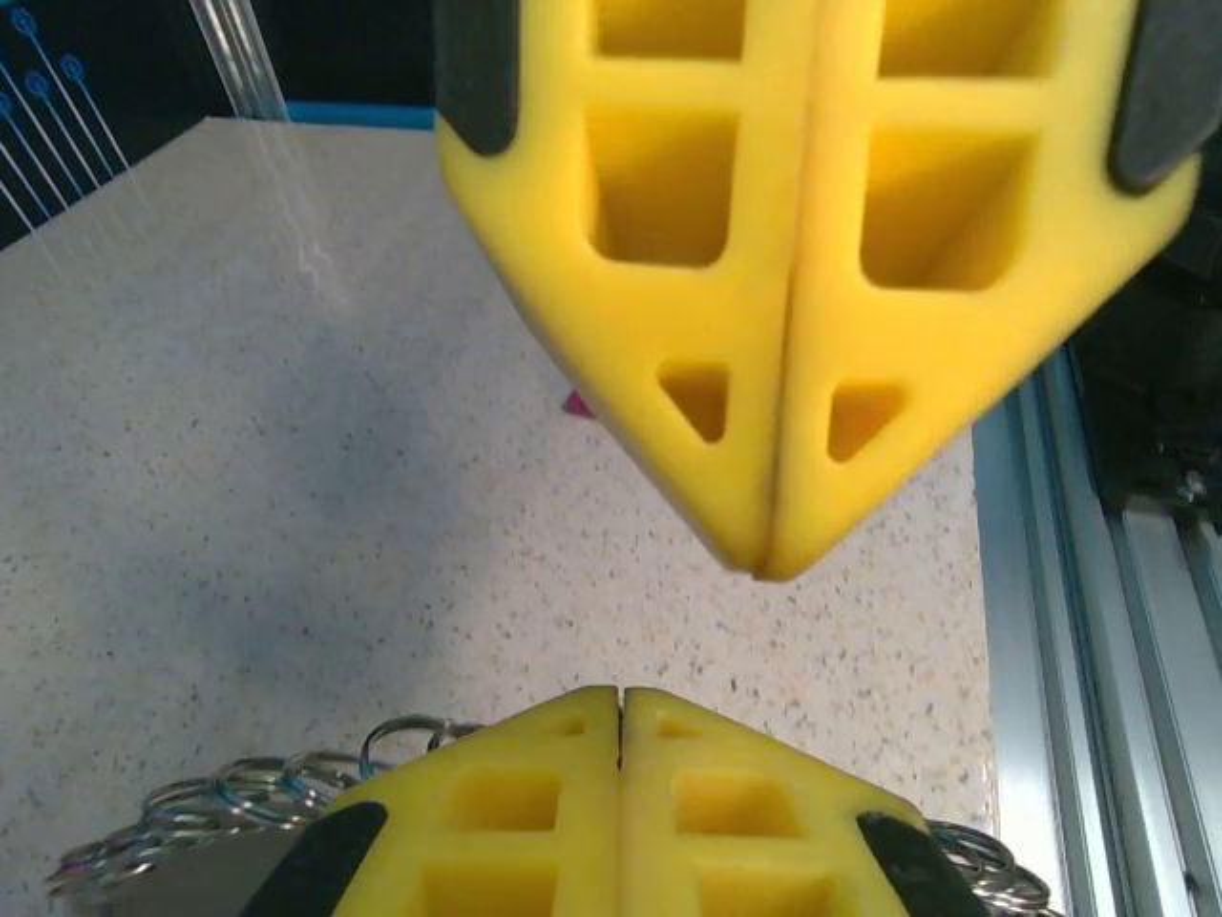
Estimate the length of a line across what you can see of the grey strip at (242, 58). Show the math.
Physical size: about 5.1 cm
Edges: (218, 68), (266, 49)
Size in pixels = sqrt((266 - 218)^2 + (68 - 49)^2) = 52 px
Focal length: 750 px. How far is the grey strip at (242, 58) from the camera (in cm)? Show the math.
Depth = focal length * physical size / size in pixels = 750 * 5.1 / 52 = 73.6 cm
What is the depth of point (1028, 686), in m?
0.294
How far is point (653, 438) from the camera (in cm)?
5.5
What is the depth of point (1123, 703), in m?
0.281
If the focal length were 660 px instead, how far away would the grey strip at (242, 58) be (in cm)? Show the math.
Depth = focal length * physical size / size in pixels = 660 * 5.1 / 52 = 64.7 cm
